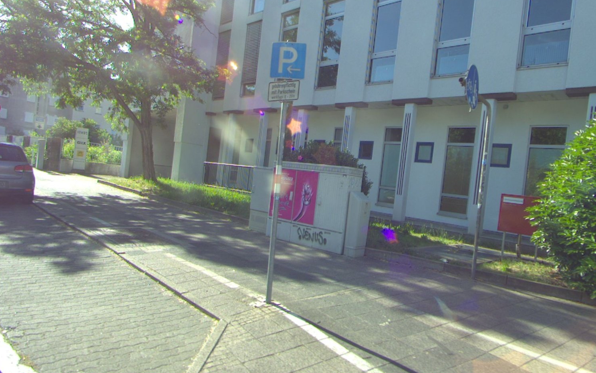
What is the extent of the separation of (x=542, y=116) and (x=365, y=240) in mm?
6570

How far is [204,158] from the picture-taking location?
808 inches

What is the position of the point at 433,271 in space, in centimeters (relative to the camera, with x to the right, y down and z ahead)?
(235, 142, 667)

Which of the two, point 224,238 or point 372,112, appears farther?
point 372,112

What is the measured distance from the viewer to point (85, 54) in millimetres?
15490

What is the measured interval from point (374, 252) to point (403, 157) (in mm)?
5098

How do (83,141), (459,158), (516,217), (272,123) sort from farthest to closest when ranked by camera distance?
1. (83,141)
2. (272,123)
3. (459,158)
4. (516,217)

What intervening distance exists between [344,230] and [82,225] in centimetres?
519

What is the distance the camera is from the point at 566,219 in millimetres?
6148

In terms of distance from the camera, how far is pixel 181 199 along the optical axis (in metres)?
13.1

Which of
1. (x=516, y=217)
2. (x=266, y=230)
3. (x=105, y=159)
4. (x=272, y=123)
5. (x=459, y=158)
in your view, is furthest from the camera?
(x=105, y=159)

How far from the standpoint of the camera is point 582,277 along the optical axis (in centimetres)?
568

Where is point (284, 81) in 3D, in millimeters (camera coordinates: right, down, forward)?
(-143, -1141, 4492)

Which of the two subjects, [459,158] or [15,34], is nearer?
[459,158]

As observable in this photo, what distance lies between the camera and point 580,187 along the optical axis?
5752 millimetres

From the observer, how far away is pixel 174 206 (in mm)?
12700

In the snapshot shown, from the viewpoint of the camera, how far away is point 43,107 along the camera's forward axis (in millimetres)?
78090

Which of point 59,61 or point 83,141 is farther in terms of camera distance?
point 83,141

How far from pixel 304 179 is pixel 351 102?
20.3 feet

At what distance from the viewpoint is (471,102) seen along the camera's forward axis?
203 inches

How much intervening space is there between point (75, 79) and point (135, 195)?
5.69 metres

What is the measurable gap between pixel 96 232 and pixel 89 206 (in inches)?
153

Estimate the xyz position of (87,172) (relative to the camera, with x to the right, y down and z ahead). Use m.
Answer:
(-12.86, -0.84, 25.17)
